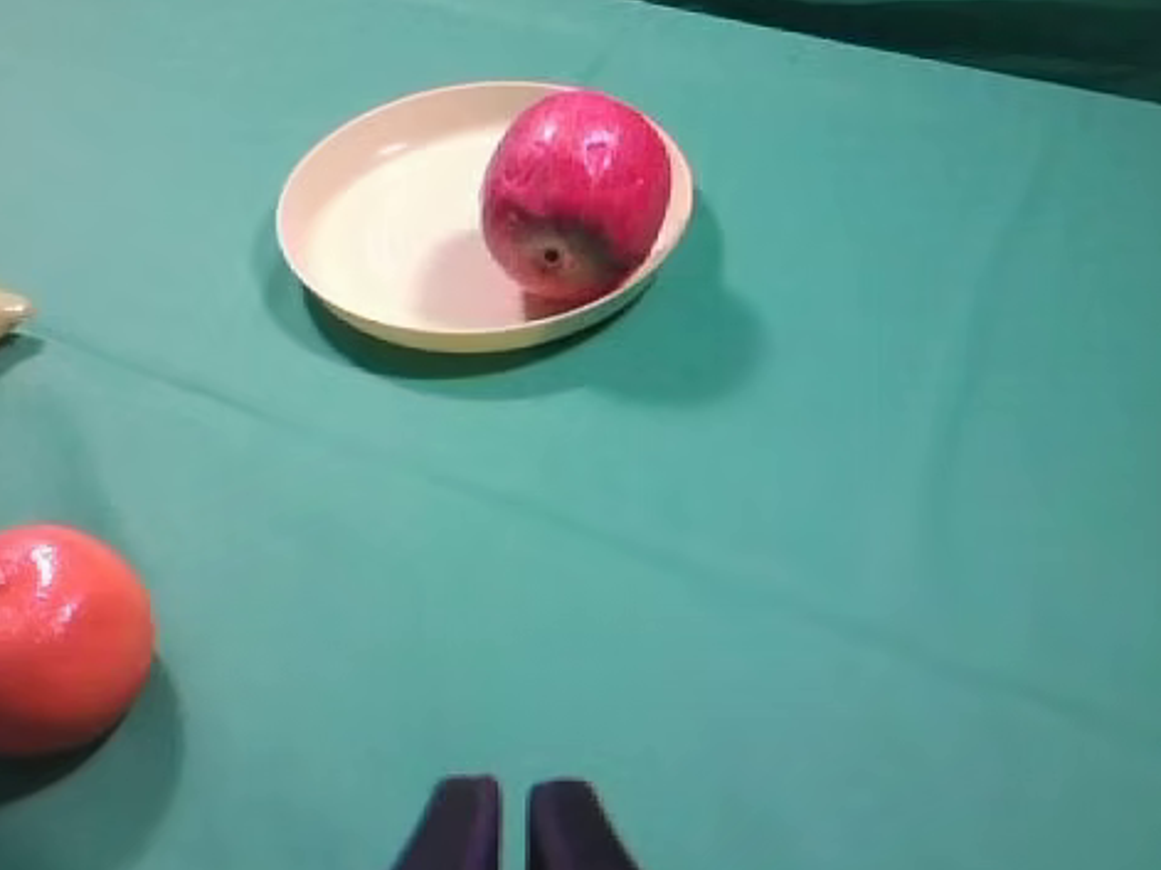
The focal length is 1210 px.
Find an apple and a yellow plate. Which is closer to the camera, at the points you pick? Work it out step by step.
Apple: at (580, 168), depth ~ 46.1 cm
Yellow plate: at (375, 213), depth ~ 56.4 cm
Depths: 46.1 < 56.4
Closer to the camera: apple
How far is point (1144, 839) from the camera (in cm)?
35.2
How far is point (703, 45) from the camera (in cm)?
64.3
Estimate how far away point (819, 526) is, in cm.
43.3
